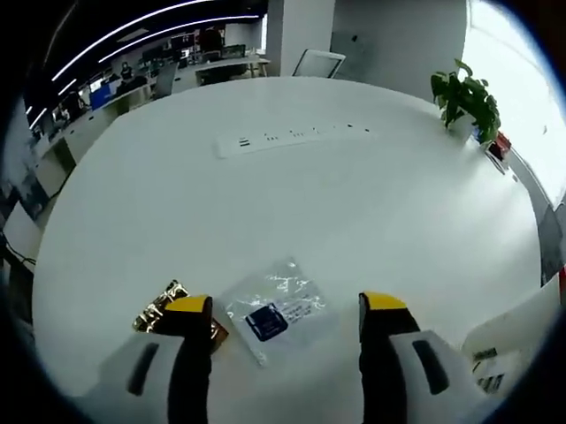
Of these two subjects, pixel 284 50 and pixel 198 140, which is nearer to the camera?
pixel 198 140

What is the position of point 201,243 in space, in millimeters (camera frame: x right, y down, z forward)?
(-75, 28, 150)

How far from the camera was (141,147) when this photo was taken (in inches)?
10.60

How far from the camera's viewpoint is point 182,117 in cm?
34.7

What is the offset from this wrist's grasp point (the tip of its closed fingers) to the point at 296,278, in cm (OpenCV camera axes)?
(1.0, 0.1, 1.1)

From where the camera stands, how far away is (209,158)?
0.232m

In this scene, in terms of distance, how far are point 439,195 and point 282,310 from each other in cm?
26.4

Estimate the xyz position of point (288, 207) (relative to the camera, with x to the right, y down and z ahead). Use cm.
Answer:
(0.2, -0.4, 18.1)

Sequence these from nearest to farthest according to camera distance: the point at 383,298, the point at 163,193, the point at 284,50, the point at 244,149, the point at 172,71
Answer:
the point at 383,298
the point at 163,193
the point at 244,149
the point at 172,71
the point at 284,50

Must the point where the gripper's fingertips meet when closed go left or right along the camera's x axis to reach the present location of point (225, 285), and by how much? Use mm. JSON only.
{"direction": "left", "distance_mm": 44}

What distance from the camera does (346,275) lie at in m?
0.137

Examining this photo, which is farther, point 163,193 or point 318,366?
point 163,193

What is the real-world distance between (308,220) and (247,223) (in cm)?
5.6

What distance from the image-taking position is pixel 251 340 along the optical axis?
0.103 meters

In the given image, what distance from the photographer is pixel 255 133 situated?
27.8 centimetres

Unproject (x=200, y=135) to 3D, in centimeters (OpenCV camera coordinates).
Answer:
(-14.9, -13.0, 27.8)

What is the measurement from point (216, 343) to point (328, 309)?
0.273ft

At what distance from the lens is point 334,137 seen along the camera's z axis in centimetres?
28.2

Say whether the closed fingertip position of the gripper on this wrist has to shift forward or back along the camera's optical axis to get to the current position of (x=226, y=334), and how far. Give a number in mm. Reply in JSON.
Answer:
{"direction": "back", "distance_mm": 22}

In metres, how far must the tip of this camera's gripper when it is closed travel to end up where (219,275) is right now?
0.050

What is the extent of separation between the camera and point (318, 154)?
0.802 ft

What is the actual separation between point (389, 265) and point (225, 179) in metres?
0.192

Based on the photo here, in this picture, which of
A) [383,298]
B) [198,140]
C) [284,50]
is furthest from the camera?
[284,50]

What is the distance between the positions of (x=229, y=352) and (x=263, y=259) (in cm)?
7.9

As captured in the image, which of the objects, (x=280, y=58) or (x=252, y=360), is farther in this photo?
(x=280, y=58)

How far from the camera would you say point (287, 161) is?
0.756ft
